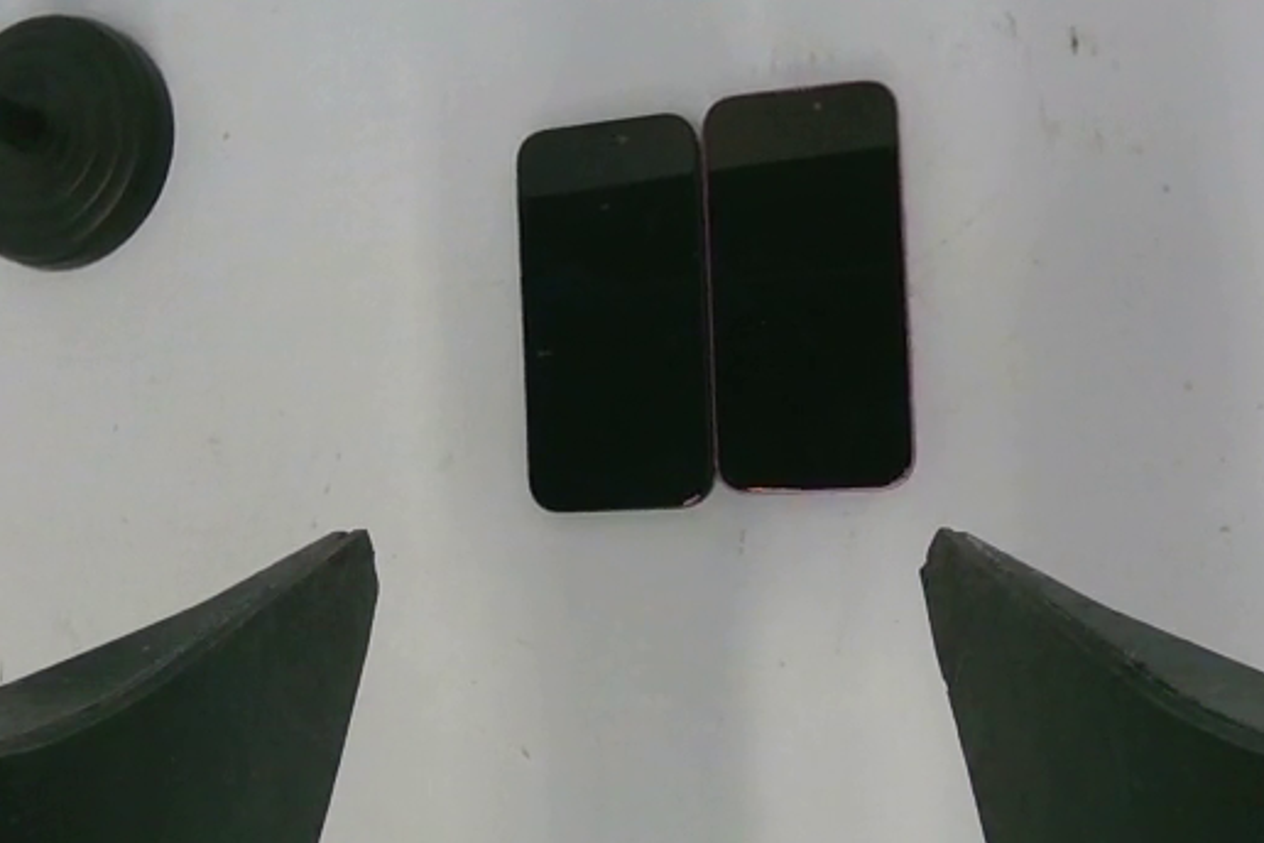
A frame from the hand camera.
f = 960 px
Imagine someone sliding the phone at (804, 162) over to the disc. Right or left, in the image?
left
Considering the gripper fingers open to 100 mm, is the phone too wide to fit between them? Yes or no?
no
